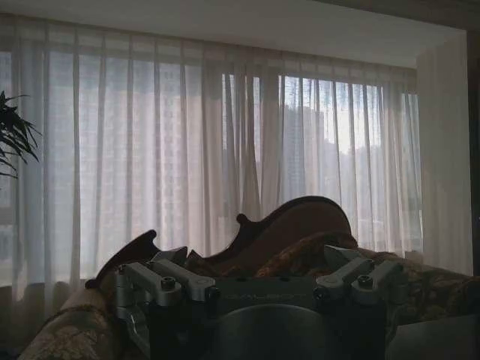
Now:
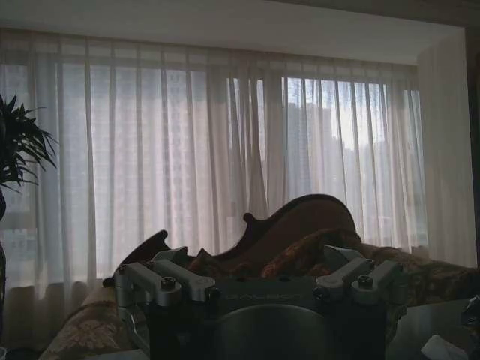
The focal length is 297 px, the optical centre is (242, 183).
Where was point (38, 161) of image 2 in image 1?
[19, 153]
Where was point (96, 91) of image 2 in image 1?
[85, 83]
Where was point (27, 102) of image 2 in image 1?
[10, 91]
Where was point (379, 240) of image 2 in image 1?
[373, 244]
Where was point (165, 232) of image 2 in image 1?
[154, 231]
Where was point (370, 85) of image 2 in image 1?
[367, 86]
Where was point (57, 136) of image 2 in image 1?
[41, 129]
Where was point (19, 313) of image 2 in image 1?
out of view
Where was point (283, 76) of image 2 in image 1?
[280, 74]
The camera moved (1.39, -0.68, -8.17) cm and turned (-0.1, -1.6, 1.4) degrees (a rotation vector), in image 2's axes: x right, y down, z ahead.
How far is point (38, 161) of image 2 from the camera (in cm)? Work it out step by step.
Same point in image 1: (19, 153)
Lens distortion: small
Without the rotation = (19, 153) rotated by (0.1, 1.6, -1.4) degrees = (31, 158)
Disparity in x = 31 - 38 = -7 px, too small to triangulate
Estimated depth ≈ 185.8 cm
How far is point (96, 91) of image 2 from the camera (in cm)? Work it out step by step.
Same point in image 1: (85, 83)
Lens distortion: small
Without the rotation = (85, 83) rotated by (0.1, 1.6, -1.4) degrees = (93, 88)
Disparity in x = 93 - 96 = -3 px, too small to triangulate
Estimated depth ≈ 233.7 cm
